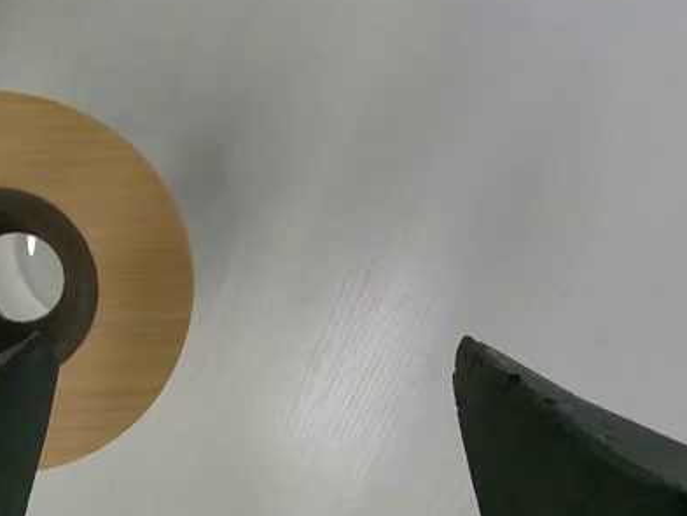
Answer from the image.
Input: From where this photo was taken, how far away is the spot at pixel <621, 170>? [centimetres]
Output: 37.7 cm
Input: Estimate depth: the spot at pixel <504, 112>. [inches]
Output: 14.3 in
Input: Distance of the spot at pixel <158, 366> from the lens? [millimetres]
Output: 213 mm
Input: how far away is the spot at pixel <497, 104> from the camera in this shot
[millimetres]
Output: 363 mm
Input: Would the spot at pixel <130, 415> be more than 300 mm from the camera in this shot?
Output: no
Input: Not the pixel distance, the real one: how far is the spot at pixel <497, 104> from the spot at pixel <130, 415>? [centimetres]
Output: 24.7 cm
